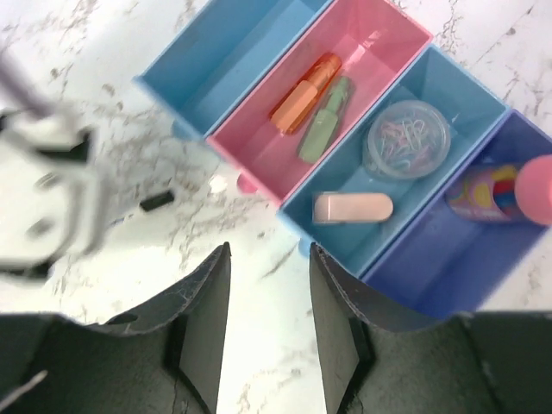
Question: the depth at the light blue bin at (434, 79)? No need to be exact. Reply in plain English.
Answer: The camera is separated from the light blue bin at (434, 79) by 269 millimeters.

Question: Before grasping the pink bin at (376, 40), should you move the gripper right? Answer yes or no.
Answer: Yes.

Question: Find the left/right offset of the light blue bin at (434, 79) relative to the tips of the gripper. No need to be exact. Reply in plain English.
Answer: To line the gripper up with the light blue bin at (434, 79), it needs to move 132 millimeters right.

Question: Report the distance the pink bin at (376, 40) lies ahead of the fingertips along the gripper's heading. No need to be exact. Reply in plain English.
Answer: The forward offset of the pink bin at (376, 40) from the gripper's fingertips along the approach axis is 219 millimeters.

